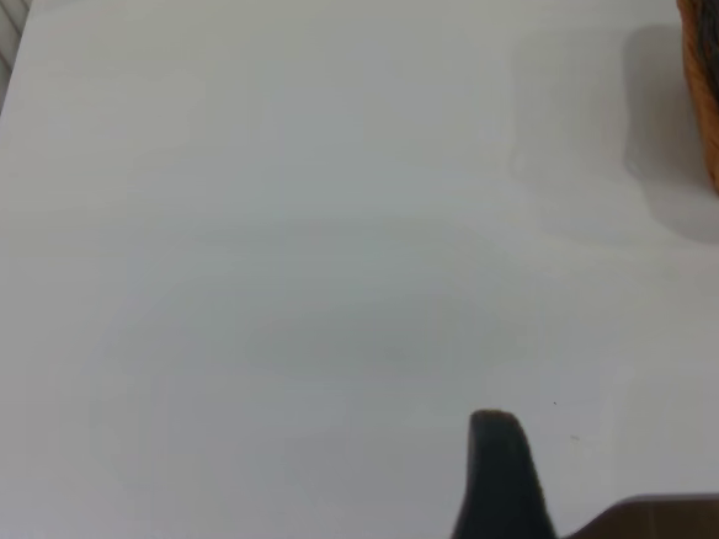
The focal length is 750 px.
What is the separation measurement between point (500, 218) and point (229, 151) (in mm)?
218

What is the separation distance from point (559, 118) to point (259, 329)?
29.2 centimetres

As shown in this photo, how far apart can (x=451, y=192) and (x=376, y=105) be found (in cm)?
10.3

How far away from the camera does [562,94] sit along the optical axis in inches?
24.24

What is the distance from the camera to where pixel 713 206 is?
56.1 cm

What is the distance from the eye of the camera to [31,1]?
0.694 m

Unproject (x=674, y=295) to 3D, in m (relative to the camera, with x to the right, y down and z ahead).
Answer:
(0.220, 0.019, 0.529)

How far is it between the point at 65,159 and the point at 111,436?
0.766ft

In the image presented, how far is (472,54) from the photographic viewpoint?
63.9cm

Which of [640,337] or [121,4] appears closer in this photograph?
[640,337]

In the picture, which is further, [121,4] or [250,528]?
[121,4]

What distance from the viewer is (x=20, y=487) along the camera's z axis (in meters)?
0.475

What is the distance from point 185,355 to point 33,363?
101 millimetres

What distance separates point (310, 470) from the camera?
0.475m

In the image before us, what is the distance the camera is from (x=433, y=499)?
464 mm

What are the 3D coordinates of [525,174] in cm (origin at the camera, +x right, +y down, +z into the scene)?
(12.7, -7.3, 58.1)

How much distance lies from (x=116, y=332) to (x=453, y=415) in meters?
0.238

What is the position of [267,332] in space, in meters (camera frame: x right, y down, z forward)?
(-0.064, 0.044, 0.523)

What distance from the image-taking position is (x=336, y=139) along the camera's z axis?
1.976ft

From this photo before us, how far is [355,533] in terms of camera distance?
45.5 centimetres
